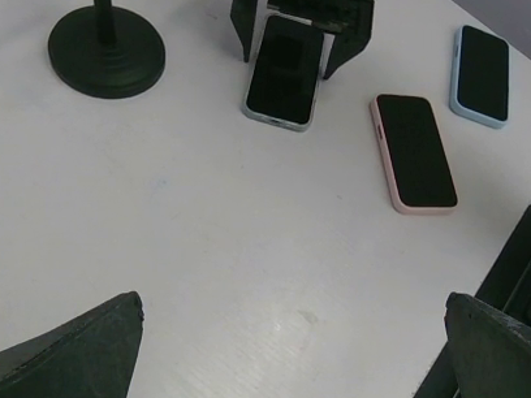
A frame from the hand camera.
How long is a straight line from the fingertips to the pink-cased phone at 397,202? 39.5 centimetres
